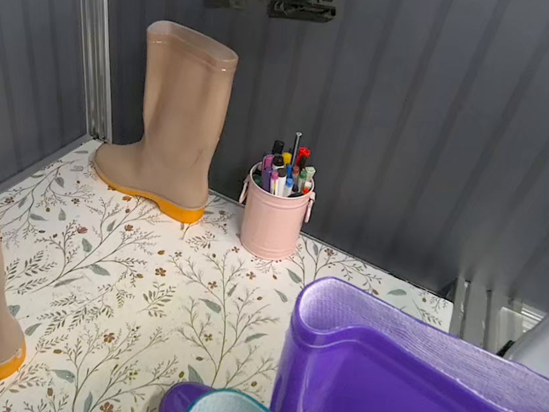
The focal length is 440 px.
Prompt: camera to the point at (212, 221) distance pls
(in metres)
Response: 0.75m

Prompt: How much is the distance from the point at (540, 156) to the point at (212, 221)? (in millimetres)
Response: 457mm

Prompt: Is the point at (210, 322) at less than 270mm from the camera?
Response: no

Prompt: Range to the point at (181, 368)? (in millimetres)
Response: 529mm

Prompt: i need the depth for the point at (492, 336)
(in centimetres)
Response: 70cm

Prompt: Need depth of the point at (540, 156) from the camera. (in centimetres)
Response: 65cm

